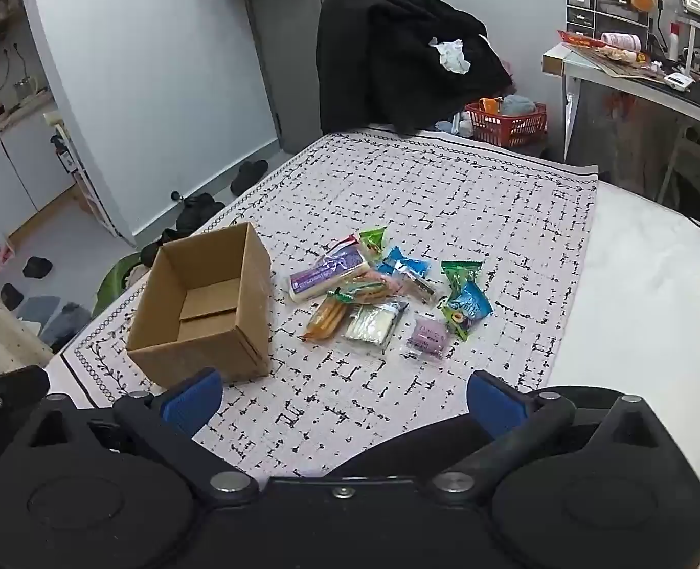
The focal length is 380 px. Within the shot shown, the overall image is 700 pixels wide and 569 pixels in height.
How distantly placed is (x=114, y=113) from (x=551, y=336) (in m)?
1.583

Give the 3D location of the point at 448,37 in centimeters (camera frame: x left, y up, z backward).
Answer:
(-25.5, 63.3, -80.9)

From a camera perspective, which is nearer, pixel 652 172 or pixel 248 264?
pixel 248 264

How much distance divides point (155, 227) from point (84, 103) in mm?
650

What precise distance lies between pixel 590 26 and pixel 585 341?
2.600ft

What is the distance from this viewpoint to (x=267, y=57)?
1.579 metres

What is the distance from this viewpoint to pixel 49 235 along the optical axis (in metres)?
1.795

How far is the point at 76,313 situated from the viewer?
1.253 m

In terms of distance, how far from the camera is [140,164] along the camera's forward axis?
1.374 m

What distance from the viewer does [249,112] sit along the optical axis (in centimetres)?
171.2

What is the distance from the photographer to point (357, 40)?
710 mm

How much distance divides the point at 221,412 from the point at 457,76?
88.1 centimetres

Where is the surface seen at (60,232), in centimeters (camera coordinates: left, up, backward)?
(173.0, 30.5, -178.5)

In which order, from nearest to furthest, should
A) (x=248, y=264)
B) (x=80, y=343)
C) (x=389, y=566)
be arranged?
(x=389, y=566) → (x=248, y=264) → (x=80, y=343)

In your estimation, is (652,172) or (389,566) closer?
(389,566)

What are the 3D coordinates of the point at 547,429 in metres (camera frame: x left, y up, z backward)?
(-0.044, -0.032, -0.072)

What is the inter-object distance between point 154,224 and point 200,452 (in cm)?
169.9

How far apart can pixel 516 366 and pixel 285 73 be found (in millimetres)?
1685

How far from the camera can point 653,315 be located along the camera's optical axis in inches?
16.01

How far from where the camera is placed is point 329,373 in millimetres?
435

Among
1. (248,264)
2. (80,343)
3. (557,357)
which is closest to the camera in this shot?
(557,357)

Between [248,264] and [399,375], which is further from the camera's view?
[248,264]

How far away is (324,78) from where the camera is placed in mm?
822
